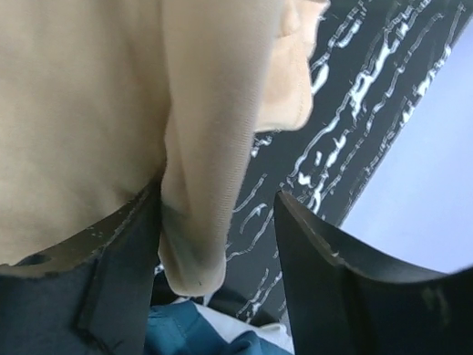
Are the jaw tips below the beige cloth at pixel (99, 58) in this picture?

Yes.

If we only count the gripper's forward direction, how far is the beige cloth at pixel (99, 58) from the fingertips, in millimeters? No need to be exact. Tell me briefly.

40 millimeters more.

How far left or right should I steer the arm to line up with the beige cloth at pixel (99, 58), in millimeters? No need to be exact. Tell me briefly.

Approximately 47 millimeters left.

